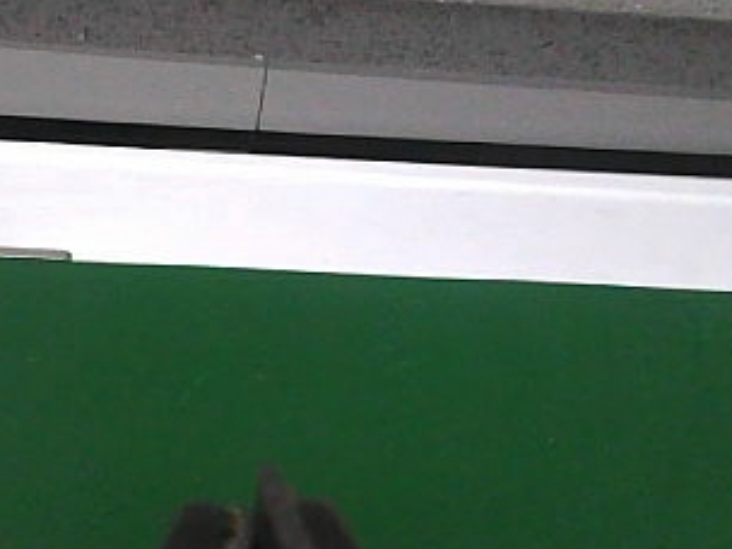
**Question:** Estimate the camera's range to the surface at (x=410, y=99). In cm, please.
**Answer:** 60.5

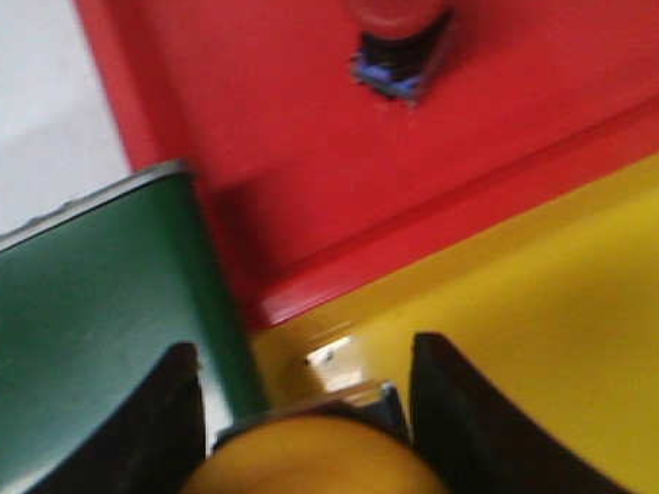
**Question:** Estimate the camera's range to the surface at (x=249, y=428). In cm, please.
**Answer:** 9.1

